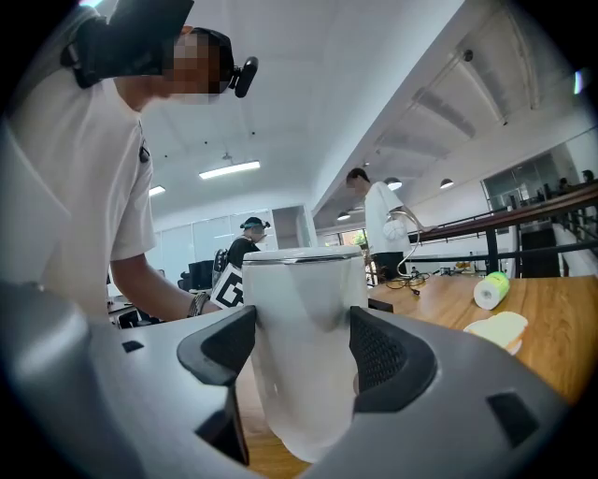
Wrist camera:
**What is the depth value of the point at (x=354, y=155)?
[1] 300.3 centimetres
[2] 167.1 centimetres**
2

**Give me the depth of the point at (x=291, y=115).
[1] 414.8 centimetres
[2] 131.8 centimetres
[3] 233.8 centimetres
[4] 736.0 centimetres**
3

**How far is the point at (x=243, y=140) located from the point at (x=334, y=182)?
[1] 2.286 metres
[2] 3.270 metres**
1

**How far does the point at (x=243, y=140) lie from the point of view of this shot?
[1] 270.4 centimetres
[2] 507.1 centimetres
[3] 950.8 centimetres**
1

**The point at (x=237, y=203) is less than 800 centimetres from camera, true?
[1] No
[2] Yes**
2

